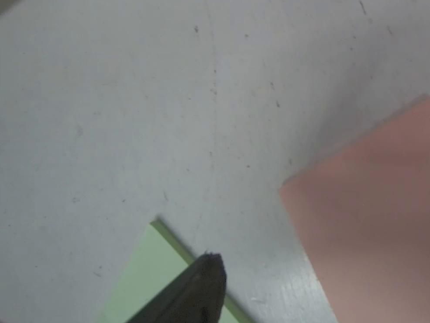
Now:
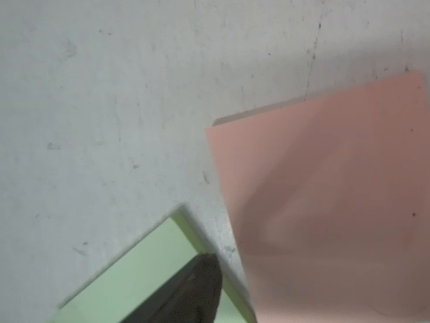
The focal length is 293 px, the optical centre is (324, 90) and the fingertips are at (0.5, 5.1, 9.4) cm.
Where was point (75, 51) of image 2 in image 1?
[83, 131]
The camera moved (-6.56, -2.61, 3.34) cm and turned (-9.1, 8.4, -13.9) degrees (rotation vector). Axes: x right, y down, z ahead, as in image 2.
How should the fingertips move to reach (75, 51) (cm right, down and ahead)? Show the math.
In image 1: (83, 131)
Lens distortion: small
Corrected for the turn = (83, 131) rotated by (9.1, -8.4, 13.9) degrees = (1, 13)
Parallax in x = 1 - 75 = -74 px
Pixels from centre = 1 - 324 = -323 px
Depth = (focal length * move right - pixels from centre * move ahead) / parallax = (293 * (-6.56) - (-323) * 3.34) / (-74) = (-1922.08 - (-1078.82)) / (-74) = -843.26 / (-74) = 11.4 cm
Right of the camera ≈ -9.8 cm
Down from the camera ≈ -1.4 cm
From the fingertips = (right, down, depth) - fingertips = (-9.8, -1.4, 11.4) - (0.5, 5.1, 9.4) = (-10.3, -6.5, 2.0) cm
Between the fingers? no
